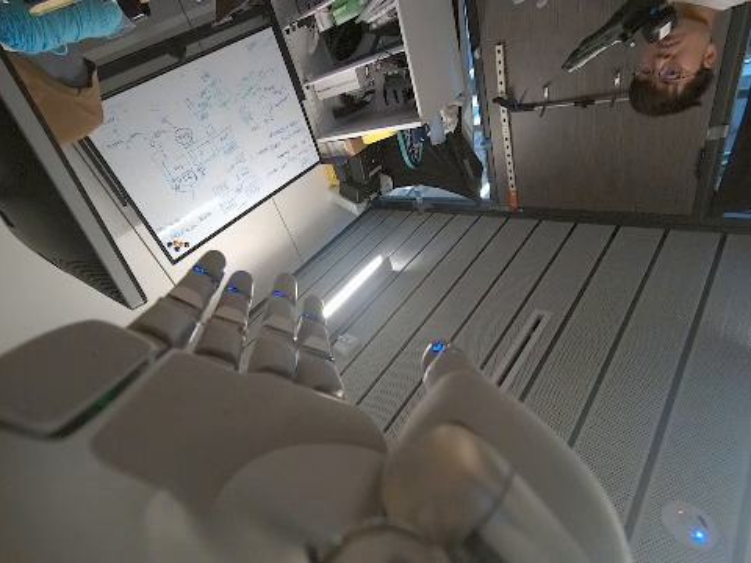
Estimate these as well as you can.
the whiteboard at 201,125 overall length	106.9 centimeters
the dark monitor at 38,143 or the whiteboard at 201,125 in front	the dark monitor
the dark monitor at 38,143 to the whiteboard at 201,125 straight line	161.0 centimeters
